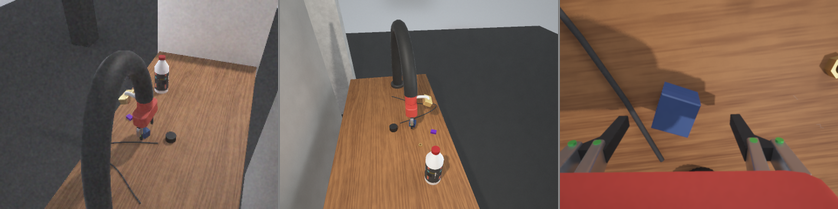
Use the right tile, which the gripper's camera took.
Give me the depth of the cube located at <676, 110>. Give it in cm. 13.3 cm
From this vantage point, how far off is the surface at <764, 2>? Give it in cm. 13.7 cm
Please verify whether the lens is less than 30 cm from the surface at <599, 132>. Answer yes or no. yes
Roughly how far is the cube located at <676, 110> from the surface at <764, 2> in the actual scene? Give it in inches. 4.1 in
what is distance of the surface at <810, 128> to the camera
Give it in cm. 18.9 cm
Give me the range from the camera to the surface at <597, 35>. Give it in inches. 5.3 in
